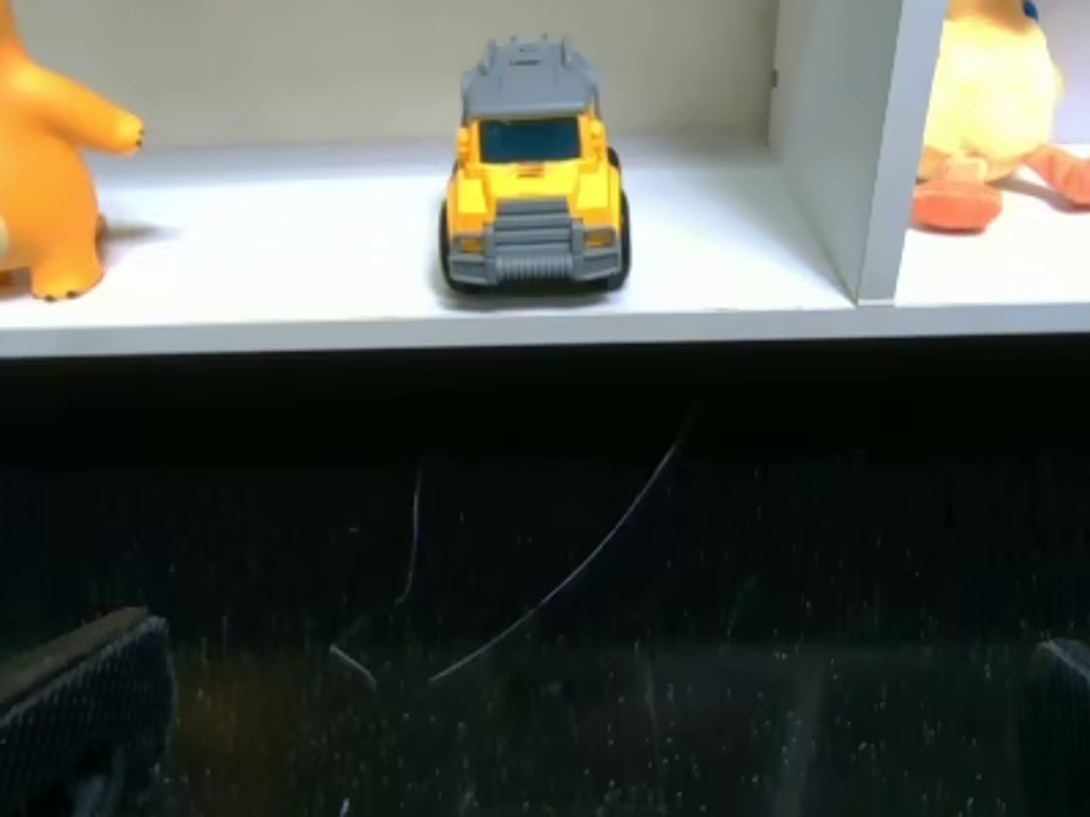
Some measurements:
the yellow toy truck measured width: 52 millimeters
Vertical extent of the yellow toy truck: 70 millimeters
